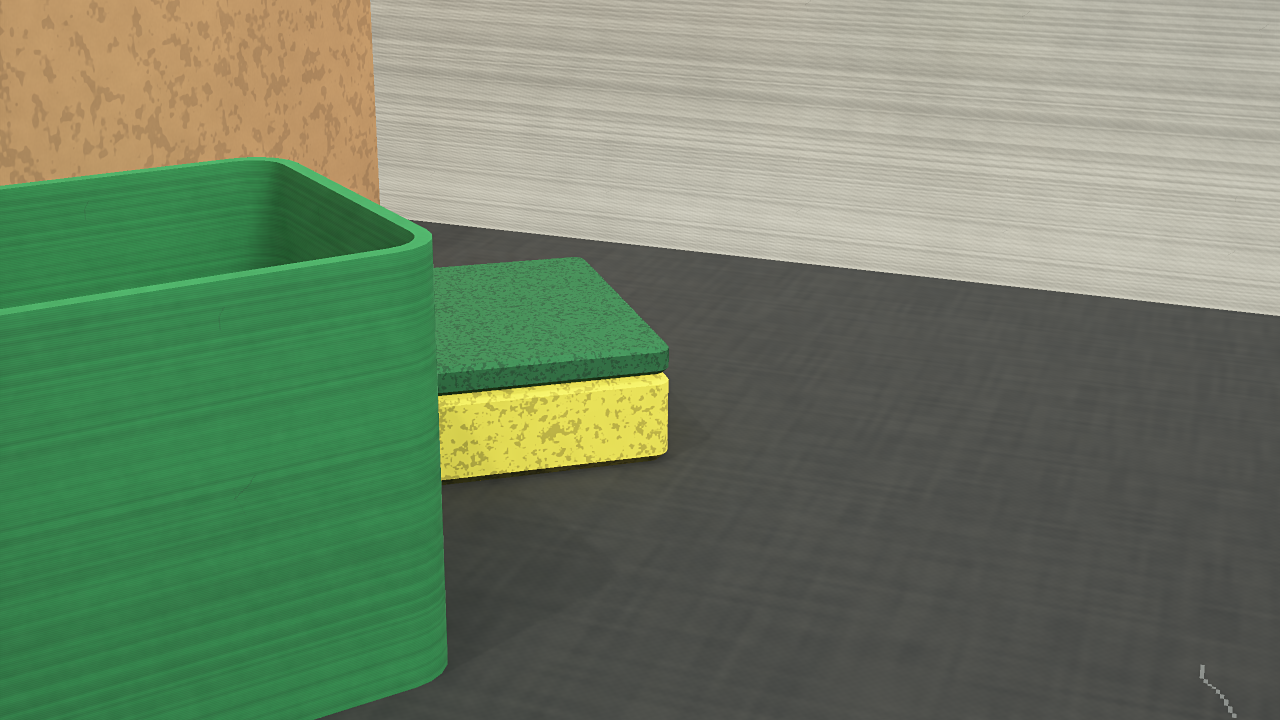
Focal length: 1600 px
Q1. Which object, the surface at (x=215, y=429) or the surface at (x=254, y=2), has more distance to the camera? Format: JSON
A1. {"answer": "surface at (x=254, y=2)"}

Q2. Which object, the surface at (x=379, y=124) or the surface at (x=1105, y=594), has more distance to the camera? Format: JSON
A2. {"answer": "surface at (x=379, y=124)"}

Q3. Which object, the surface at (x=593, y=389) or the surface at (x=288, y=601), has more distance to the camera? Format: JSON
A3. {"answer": "surface at (x=593, y=389)"}

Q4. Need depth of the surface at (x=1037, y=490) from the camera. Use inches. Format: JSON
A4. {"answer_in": 12.6}

